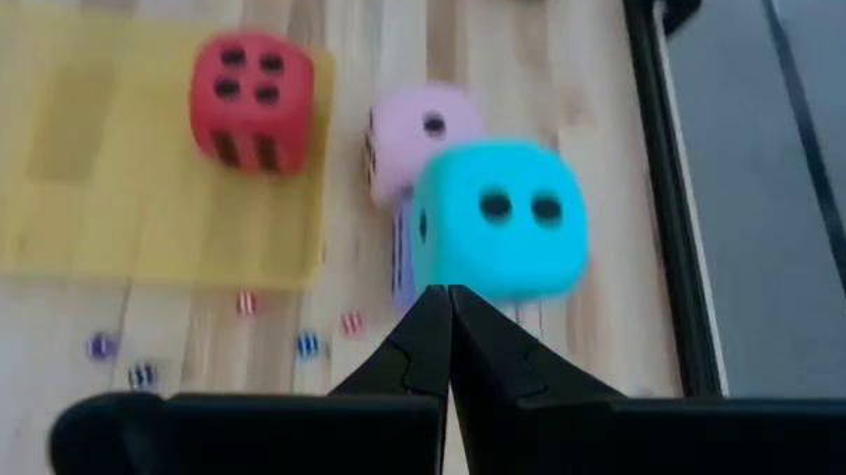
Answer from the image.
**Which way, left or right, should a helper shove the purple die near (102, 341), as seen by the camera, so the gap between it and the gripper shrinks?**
Right

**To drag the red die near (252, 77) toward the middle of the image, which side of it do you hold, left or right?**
Right

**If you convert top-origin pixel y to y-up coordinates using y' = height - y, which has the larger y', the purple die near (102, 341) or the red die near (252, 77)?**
The red die

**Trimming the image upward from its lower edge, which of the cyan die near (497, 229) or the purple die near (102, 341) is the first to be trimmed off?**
The purple die

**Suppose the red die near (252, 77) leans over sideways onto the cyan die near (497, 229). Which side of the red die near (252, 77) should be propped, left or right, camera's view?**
Right

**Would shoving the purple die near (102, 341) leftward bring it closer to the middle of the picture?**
No

